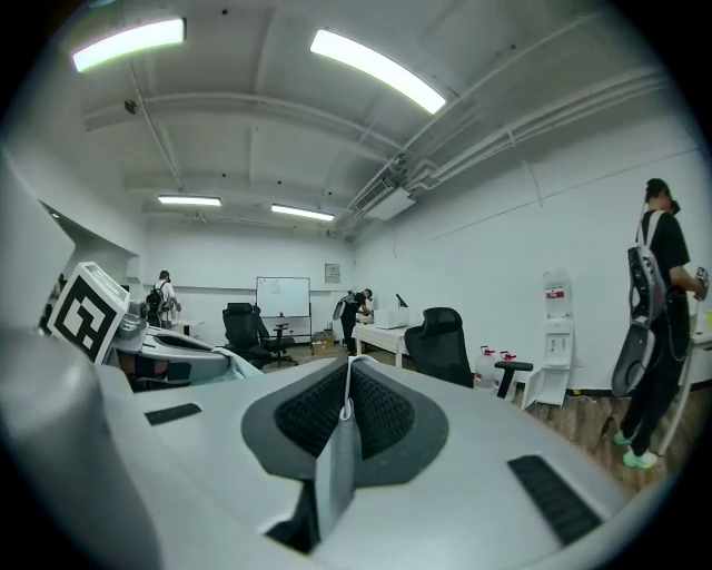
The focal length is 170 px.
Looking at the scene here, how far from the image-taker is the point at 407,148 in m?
2.11

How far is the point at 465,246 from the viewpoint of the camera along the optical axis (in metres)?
2.09

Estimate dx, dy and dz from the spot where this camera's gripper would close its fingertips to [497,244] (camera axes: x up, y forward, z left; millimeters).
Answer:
(496, 1584, -1792)

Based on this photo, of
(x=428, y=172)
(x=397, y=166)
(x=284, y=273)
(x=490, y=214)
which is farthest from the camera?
(x=284, y=273)

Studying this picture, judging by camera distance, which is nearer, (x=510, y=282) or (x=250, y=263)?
(x=510, y=282)

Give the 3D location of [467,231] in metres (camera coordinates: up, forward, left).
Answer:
(0.693, 2.064, -1.608)

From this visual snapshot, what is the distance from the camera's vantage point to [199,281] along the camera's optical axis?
3046 millimetres

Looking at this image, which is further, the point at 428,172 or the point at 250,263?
the point at 250,263

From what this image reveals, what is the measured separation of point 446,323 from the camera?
3.200 ft

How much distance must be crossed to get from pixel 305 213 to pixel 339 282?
7.386 ft

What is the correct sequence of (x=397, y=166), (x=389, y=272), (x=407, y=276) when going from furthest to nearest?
(x=389, y=272) → (x=407, y=276) → (x=397, y=166)

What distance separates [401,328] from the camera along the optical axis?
2.25m

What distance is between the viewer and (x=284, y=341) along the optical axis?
8.972 ft

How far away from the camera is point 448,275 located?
91.62 inches

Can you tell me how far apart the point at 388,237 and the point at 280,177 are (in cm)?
251.5

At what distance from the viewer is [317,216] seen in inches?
120.92

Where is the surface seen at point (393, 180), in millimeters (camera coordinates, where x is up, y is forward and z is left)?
(1637, 2504, -646)

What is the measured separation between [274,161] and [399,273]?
305.4 centimetres

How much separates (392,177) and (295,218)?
8.192 ft

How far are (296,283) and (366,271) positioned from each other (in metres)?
1.77

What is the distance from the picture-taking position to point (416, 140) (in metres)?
1.96

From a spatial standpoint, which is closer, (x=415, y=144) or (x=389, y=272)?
(x=415, y=144)

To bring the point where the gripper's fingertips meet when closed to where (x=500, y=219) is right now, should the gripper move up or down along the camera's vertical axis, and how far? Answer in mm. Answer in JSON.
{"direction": "up", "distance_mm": 808}

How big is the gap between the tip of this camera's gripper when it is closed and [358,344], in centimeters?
264.3

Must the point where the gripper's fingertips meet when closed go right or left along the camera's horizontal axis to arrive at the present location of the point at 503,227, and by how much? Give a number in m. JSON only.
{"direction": "right", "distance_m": 1.845}

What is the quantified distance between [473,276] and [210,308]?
504.2 cm

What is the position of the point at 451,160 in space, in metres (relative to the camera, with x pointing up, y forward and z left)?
(1.459, 1.634, -1.187)
